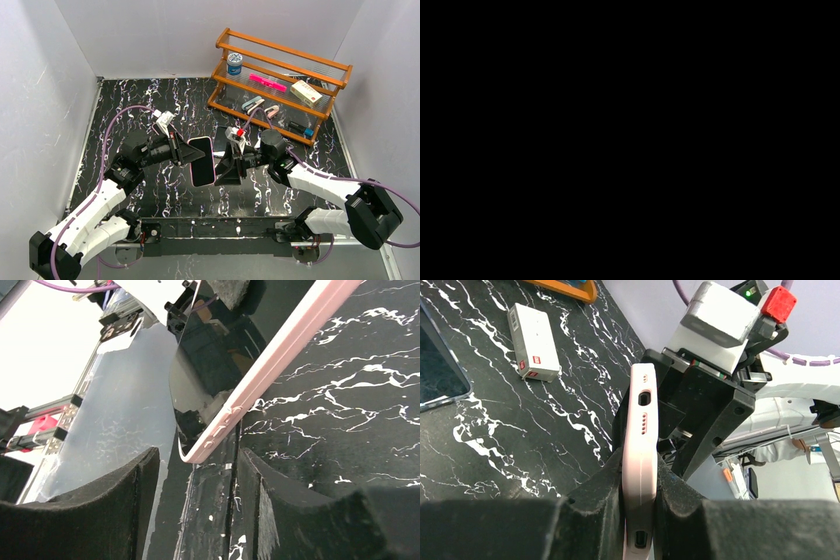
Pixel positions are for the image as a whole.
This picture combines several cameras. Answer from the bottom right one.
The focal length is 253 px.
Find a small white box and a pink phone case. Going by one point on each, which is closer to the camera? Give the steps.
Small white box: at (533, 340), depth ≈ 39.1 cm
Pink phone case: at (642, 420), depth ≈ 10.3 cm
Depths: 10.3 < 39.1
Closer to the camera: pink phone case
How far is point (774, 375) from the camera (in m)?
0.33
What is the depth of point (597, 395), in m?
0.51
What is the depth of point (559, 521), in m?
0.04
